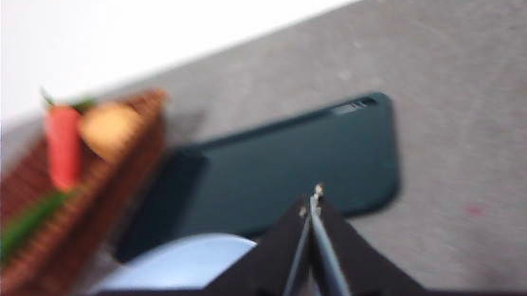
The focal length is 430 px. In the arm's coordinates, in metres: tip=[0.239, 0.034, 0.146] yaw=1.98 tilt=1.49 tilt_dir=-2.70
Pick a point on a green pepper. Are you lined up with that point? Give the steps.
Green pepper: pixel (20, 227)
Spot straight below the gripper: below the picture
Error right in the picture ≈ -0.344 m
Error up in the picture ≈ 0.242 m
Picture right, in the arm's axes = (cos(yaw), sin(yaw)) = (cos(1.98), sin(1.98)) = (-0.398, 0.917)
Picture up, in the arm's axes = (-sin(yaw), cos(yaw)) = (-0.917, -0.398)
Move = error right × picture right + error up × picture up = -0.344 × (-0.398, 0.917) + 0.242 × (-0.917, -0.398) = (-0.085, -0.412) m
New position = tip + move = (0.239, 0.034) + (-0.085, -0.412) = (0.154, -0.378) m
Distance to move = √((-0.085)² + (-0.412)²) = 0.421 m
Lined up (within 0.02 m)? 0.421 ≥ 0.02, so no
